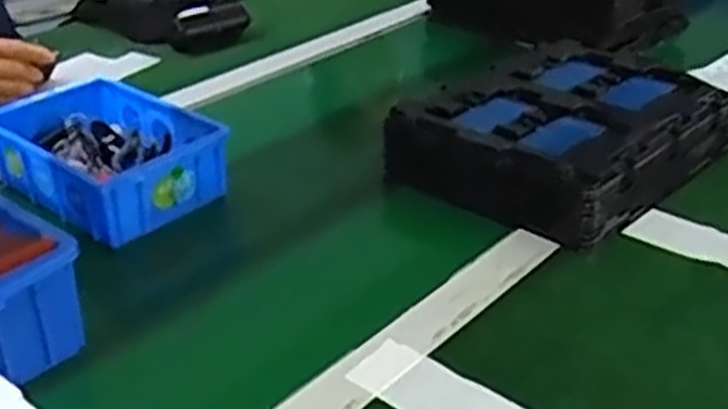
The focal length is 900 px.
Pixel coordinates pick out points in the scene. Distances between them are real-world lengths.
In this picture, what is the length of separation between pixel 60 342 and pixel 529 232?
1.188ft

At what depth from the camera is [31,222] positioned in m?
0.588

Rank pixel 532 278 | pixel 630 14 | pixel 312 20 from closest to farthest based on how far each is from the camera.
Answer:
1. pixel 532 278
2. pixel 630 14
3. pixel 312 20

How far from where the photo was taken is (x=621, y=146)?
28.68 inches

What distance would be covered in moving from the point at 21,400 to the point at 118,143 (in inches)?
17.06

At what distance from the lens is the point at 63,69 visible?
106.1 centimetres

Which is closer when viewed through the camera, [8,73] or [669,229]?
[669,229]

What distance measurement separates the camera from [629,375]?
579mm

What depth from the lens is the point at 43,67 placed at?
0.982m

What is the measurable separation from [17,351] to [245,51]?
65.0 centimetres

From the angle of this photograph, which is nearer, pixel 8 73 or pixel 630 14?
pixel 8 73

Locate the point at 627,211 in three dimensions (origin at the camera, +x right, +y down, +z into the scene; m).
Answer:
(0.219, 0.006, 0.746)

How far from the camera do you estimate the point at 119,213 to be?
2.330 feet

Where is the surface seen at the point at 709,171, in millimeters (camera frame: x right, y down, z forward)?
(312, -30, 810)

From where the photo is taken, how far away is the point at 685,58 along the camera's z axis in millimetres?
1184

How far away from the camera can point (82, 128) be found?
2.707 feet

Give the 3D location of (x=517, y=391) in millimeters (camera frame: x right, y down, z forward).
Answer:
(97, 117, 568)

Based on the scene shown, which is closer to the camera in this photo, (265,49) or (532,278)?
(532,278)

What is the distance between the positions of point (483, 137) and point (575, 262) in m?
0.135

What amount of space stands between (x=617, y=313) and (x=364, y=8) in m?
0.866

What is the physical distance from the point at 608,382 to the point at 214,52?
0.718 m

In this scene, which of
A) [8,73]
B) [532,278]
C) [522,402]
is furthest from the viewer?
[8,73]

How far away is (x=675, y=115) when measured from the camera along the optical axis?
30.72 inches
